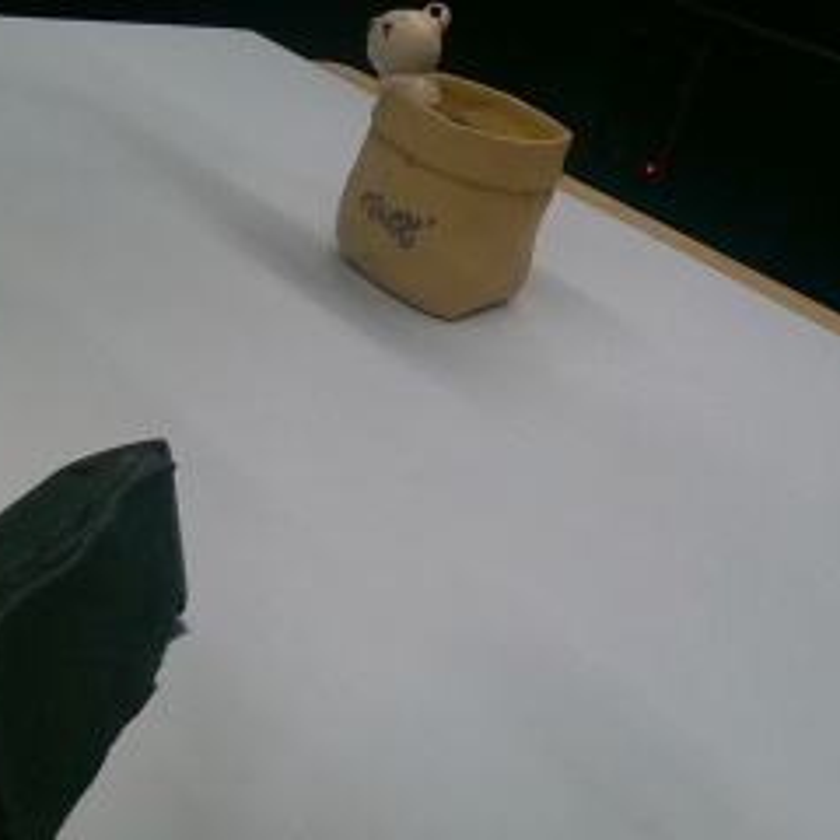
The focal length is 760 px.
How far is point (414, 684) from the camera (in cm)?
17.1
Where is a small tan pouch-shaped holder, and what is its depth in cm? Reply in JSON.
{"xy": [456, 166], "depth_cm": 27.4}
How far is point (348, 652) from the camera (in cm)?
17.3
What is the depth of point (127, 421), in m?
0.217
